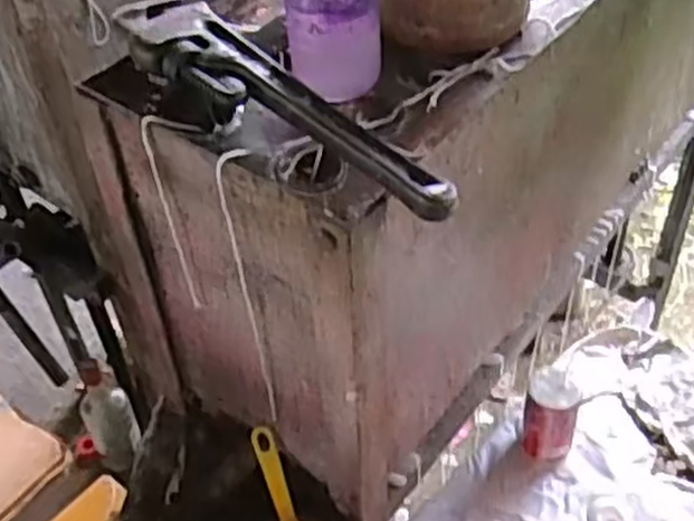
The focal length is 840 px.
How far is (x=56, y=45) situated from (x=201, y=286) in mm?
518

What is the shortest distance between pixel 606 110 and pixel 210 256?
398 mm

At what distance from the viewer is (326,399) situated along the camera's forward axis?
2.072 feet

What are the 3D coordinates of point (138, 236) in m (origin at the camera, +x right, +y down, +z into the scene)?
(-0.169, -0.020, 0.678)

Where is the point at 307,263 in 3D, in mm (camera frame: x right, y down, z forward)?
(-25, 2, 540)

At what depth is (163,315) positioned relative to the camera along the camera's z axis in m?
0.74

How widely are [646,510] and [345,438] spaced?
0.34m

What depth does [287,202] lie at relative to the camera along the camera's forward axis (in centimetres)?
51.3

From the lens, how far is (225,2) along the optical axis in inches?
26.88

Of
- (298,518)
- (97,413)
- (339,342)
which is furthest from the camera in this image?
(97,413)

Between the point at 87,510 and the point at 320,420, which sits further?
the point at 87,510

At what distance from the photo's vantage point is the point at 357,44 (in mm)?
579

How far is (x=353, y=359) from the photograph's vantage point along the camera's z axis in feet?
1.88

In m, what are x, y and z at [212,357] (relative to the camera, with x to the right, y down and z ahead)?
(-0.119, 0.085, 0.747)

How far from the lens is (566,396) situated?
2.608ft

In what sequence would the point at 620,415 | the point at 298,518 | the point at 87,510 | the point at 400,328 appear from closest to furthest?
the point at 400,328 → the point at 298,518 → the point at 87,510 → the point at 620,415

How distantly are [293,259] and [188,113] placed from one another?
14.8cm

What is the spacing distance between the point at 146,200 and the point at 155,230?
3.0 cm

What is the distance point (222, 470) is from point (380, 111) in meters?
0.36

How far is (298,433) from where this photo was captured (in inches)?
28.18

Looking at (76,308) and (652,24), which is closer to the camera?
(652,24)

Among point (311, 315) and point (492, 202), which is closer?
point (311, 315)

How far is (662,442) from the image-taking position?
1004 mm
